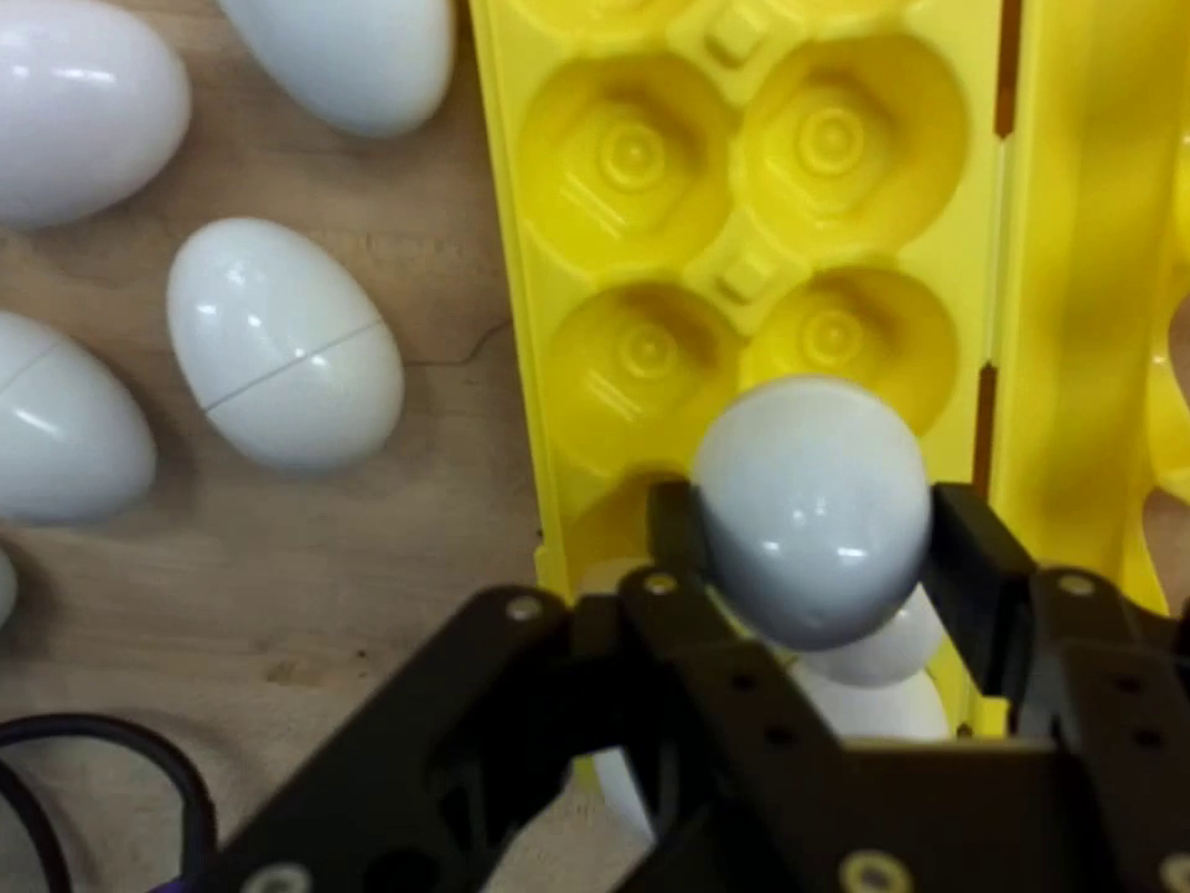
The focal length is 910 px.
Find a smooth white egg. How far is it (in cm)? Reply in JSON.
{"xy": [812, 488], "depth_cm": 15.2}
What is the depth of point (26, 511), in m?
0.22
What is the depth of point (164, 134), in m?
0.20
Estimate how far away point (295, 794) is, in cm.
8.6
